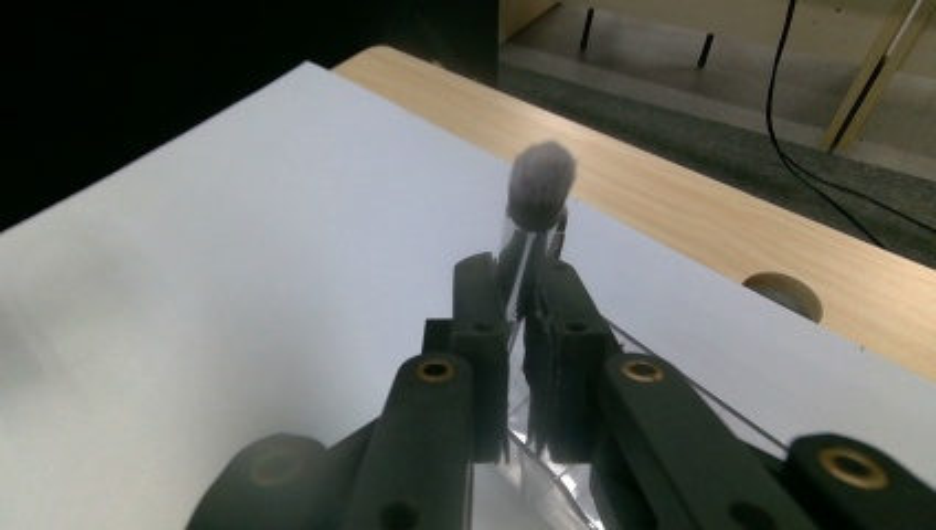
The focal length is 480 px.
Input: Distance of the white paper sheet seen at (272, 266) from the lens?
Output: 37.4 cm.
